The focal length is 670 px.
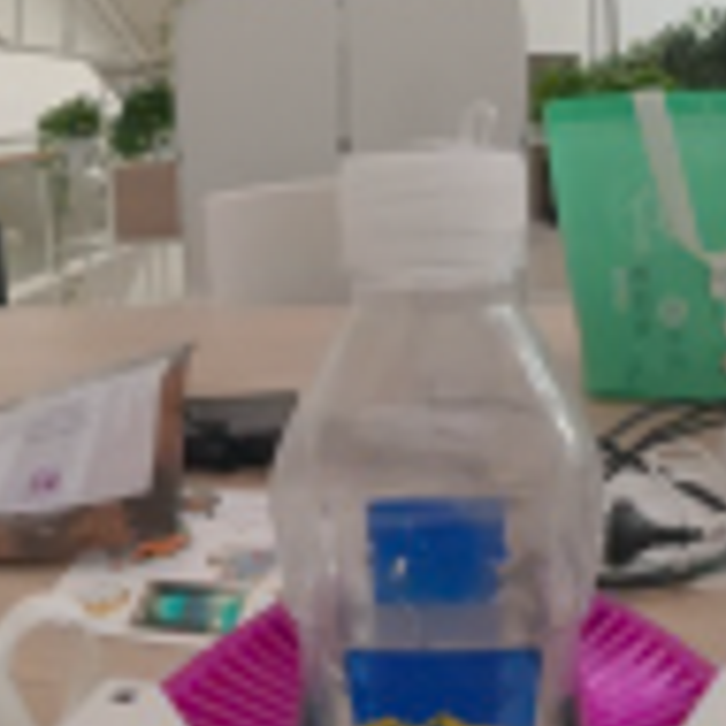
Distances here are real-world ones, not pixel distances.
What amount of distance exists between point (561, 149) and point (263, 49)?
8.092ft

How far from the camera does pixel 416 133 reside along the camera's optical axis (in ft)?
8.709

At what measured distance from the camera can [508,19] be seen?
2.458 meters

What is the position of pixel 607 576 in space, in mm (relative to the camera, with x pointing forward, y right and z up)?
(301, 117, -107)

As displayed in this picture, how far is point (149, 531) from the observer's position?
0.357 meters

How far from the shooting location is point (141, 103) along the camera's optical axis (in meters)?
2.897

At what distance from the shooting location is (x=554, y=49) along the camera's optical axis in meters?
6.238

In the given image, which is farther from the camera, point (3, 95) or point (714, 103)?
point (3, 95)

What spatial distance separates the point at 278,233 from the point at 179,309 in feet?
0.596

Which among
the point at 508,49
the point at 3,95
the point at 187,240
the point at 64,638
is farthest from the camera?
the point at 3,95

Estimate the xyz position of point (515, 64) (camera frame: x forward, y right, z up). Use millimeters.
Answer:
(2519, 612, 1233)

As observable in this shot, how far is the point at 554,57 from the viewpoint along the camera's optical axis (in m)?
6.254

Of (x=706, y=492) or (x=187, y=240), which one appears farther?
(x=187, y=240)

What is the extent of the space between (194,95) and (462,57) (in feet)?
3.813

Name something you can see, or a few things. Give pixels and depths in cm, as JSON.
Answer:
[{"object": "cluttered table", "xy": [42, 508], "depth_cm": 38.6}]

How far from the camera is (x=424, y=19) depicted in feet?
8.196

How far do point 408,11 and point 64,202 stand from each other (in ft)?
6.598

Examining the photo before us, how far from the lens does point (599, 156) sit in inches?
19.05
